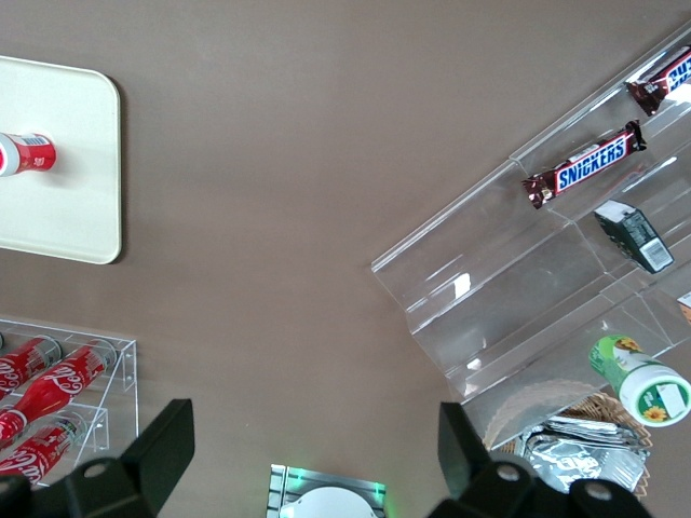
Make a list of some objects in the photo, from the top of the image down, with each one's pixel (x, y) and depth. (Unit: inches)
1. Snickers chocolate bar: [597, 157], 19.4 in
2. clear plastic display rack: [510, 299], 23.7 in

